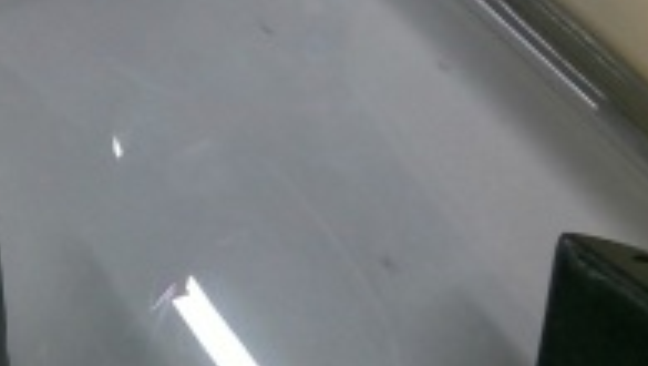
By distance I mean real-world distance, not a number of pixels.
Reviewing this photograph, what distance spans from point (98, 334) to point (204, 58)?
0.058 metres

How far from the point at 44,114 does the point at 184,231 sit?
35mm

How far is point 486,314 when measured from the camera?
116mm

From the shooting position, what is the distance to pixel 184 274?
0.112 metres

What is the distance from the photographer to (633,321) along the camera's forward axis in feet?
0.258

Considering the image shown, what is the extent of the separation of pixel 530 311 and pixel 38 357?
0.076 m

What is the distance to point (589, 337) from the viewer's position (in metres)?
0.085

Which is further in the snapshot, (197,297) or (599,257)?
(197,297)

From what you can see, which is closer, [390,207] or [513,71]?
[390,207]

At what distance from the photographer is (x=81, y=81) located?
131 millimetres

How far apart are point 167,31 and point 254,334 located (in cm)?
6.4

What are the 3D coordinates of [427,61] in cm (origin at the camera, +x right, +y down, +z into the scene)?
(1.9, -2.3, 14.4)

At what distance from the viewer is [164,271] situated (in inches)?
4.41

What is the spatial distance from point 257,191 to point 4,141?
0.149 ft

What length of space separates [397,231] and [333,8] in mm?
51

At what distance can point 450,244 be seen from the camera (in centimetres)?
12.2

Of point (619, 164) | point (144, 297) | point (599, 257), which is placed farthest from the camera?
point (619, 164)

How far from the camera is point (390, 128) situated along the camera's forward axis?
0.134 m

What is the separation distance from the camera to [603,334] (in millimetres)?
83

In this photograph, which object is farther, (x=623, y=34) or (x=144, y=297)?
(x=623, y=34)

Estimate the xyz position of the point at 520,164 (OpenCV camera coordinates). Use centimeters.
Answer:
(3.3, -0.3, 13.3)

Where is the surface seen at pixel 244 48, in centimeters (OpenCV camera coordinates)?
(-1.6, -2.6, 14.0)

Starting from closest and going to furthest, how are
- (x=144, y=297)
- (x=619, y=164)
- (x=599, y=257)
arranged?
(x=599, y=257)
(x=144, y=297)
(x=619, y=164)
